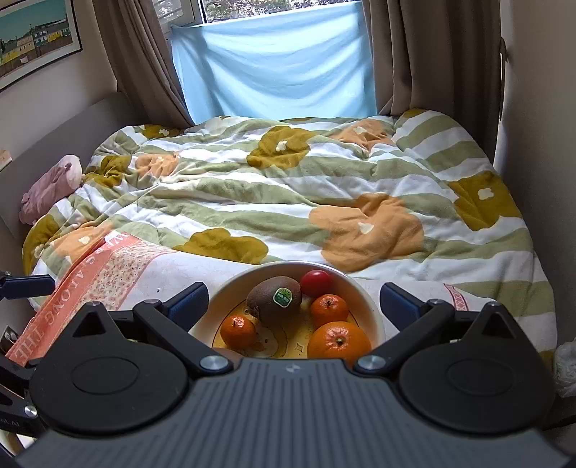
(1) Dragging the mouse pointer from the pink soft toy to the red tomato at column 315, row 283 in this image, which way would it move, left or right?
A) right
B) left
Solution: A
(2) Which should a helper touch first if told to work through the objects from right to left in this photo, the red tomato at column 315, row 283 or the pink soft toy?
A) the red tomato
B) the pink soft toy
Solution: A
(3) Pulled directly away from the camera, would the red tomato at column 315, row 283 lead the way ahead of the pink soft toy?
A) no
B) yes
Solution: A
(4) For a loop over y counting up from 0 in top-left-origin pixel coordinates, which is reached first, the red tomato at column 315, row 283 or the pink soft toy?
A) the pink soft toy
B) the red tomato
Solution: A
